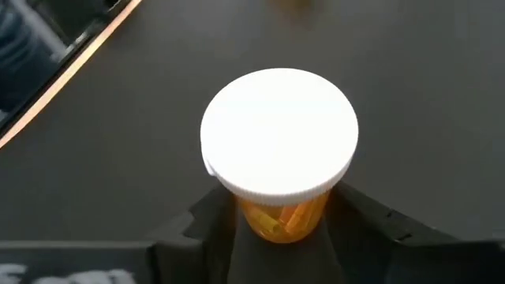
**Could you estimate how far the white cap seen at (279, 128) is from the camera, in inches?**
Approx. 2.9in.

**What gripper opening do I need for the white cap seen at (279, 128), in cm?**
Approx. 4.5cm.

